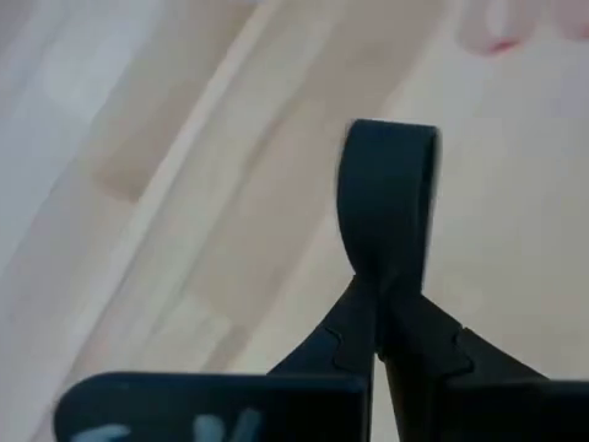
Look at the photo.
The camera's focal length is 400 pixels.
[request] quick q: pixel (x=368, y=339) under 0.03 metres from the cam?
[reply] No.
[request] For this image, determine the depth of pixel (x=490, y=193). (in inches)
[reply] About 7.8 inches.
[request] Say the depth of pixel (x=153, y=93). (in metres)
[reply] About 0.226 metres.
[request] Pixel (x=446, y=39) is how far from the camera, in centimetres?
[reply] About 20.7 centimetres.
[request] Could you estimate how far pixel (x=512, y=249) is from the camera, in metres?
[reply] About 0.196 metres.
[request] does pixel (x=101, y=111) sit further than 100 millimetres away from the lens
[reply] Yes.
